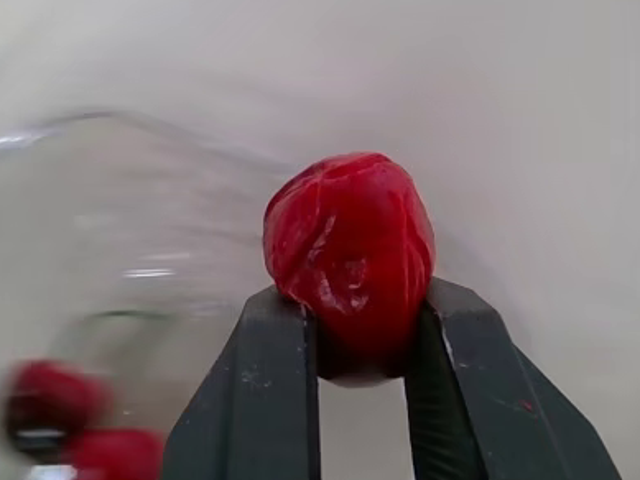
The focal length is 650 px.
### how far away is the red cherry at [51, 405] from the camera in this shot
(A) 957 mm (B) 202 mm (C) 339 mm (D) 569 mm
(B) 202 mm

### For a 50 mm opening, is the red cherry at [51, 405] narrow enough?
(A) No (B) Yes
(B) Yes

